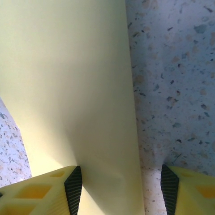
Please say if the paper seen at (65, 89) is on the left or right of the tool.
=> left
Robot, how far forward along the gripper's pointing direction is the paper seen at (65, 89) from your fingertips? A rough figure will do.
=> about 1 inch
